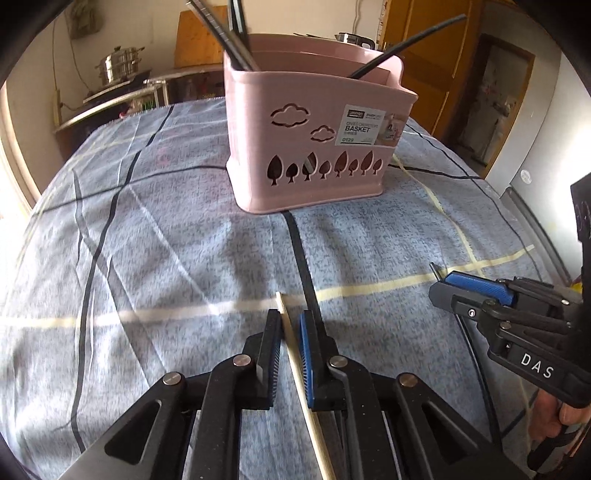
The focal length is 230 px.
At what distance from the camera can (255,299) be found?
132 mm

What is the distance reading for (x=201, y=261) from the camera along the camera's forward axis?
0.461 feet

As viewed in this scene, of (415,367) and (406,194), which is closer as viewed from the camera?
(415,367)

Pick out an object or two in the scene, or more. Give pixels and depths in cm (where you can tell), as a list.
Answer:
- pale wooden chopstick (295,369): 11.1 cm
- steel pot (118,66)
- black utensil handle (407,43)
- pink divided chopstick basket (258,122): 12.1 cm

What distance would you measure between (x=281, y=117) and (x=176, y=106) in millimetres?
388

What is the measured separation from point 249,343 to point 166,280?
0.243ft

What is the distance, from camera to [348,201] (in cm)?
19.3

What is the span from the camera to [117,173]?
19.7 centimetres

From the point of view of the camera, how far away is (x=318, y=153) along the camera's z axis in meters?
0.156

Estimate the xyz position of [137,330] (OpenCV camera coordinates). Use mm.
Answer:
(-94, 43, 109)

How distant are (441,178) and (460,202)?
0.164ft

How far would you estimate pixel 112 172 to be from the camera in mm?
199

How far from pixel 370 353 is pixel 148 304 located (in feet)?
0.451

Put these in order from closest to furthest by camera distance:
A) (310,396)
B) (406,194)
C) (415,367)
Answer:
(310,396)
(415,367)
(406,194)

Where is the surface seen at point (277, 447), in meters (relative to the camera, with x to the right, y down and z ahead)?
(-0.008, 0.095, 0.084)

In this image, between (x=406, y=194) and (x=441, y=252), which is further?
(x=406, y=194)

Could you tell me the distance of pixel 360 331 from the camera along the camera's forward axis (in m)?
0.126

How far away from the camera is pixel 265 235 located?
0.525ft
